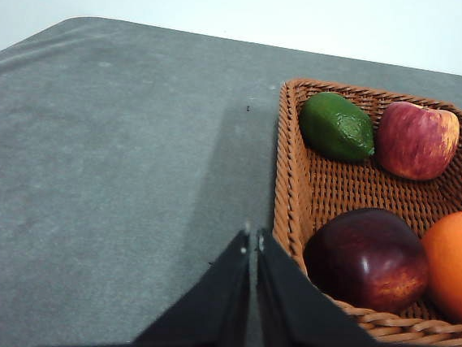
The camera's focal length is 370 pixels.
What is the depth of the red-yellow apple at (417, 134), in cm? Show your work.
Real span ≈ 6.5 cm
Edges: (408, 178), (423, 107)
Span in pixels = √((423 - 408)² + (178 - 107)²) = 73 px
Depth = focal length × real span / span in pixels = 370 × 6.5 / 73 = 32.9 cm
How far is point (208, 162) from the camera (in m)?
0.361
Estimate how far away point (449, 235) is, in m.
0.226
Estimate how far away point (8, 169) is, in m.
0.311
